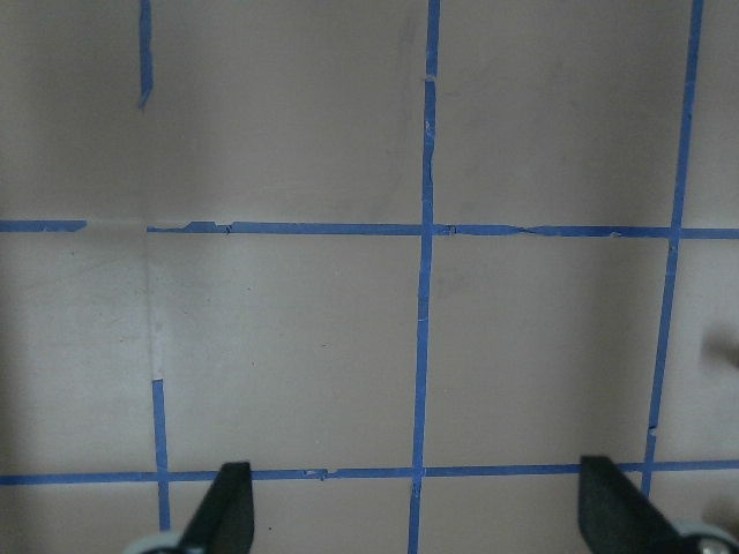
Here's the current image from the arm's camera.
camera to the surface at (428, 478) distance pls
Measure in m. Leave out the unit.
0.535

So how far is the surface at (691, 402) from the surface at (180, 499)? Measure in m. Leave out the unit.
0.520

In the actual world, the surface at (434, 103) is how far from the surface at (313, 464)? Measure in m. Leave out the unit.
0.361

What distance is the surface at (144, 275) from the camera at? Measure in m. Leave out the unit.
0.483

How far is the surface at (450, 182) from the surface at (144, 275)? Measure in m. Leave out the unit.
0.290

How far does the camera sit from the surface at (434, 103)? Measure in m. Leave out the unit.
0.477

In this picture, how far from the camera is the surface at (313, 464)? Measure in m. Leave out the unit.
0.524

